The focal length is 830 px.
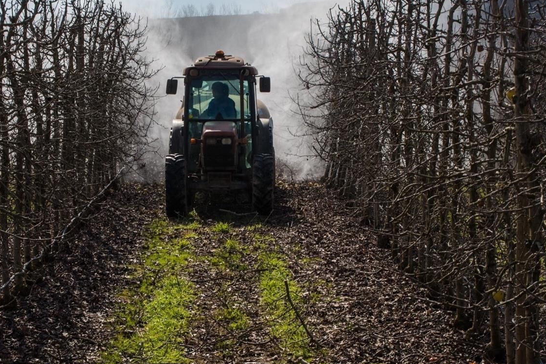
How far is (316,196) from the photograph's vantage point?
20.7 meters

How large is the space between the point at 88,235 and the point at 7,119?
6692 mm

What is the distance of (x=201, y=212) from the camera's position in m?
18.2

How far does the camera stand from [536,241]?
644 cm

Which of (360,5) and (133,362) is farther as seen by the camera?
(360,5)

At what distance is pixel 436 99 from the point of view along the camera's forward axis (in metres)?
8.49

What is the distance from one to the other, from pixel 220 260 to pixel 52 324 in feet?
12.8

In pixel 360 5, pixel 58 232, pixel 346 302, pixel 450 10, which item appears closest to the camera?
pixel 450 10

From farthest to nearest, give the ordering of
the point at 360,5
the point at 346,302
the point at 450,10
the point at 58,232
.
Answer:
the point at 360,5
the point at 58,232
the point at 346,302
the point at 450,10

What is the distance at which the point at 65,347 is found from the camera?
9.68 m

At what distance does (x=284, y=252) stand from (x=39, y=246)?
413cm

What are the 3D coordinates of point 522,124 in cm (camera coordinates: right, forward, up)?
(191, 654, 44)

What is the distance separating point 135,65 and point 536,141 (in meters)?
24.6

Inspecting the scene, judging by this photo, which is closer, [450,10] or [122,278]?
[450,10]

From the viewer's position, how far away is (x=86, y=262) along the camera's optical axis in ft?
45.3

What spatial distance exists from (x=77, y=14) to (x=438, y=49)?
8388mm

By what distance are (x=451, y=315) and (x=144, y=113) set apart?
16.7 meters

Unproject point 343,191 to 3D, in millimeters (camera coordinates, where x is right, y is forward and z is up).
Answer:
(1617, 19333, -209)

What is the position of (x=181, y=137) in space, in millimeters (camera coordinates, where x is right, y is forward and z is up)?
(-1980, 18008, 971)

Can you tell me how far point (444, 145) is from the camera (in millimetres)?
9927

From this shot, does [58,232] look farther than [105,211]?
No

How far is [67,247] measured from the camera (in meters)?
14.6

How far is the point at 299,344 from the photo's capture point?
954 cm
